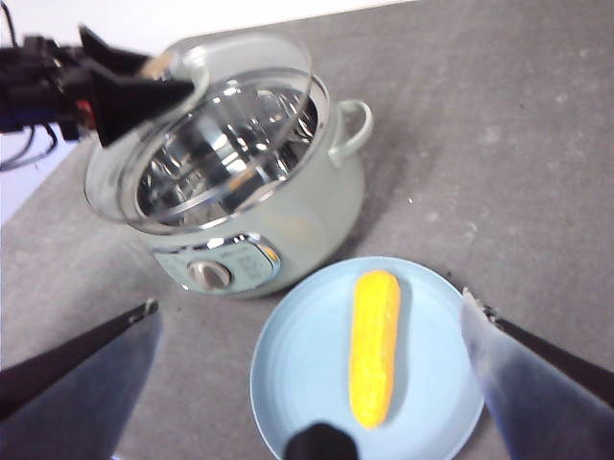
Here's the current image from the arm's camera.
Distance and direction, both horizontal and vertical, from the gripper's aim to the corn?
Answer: Right 4.9 cm, down 13.9 cm.
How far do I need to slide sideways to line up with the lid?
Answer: Left 13.1 cm.
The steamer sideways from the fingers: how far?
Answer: Left 2.4 cm.
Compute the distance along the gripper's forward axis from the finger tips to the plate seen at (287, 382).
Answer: 19.4 cm.
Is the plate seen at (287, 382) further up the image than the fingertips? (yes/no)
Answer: No.
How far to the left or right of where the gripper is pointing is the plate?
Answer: Left 2.4 cm.
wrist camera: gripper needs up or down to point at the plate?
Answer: Down.
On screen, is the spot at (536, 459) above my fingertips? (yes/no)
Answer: No.
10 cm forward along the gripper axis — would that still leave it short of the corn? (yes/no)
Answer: Yes.
